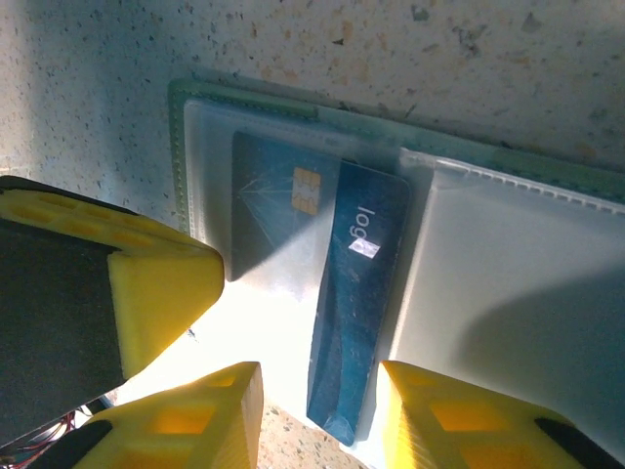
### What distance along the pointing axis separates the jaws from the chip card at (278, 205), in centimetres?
~3.7 centimetres

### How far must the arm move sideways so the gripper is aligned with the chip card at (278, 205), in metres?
left 0.012 metres

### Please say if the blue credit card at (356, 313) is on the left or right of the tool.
right

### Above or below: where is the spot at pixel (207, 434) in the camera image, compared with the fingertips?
below

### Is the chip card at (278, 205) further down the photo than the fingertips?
no

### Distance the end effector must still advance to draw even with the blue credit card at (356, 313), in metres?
~0.015 metres

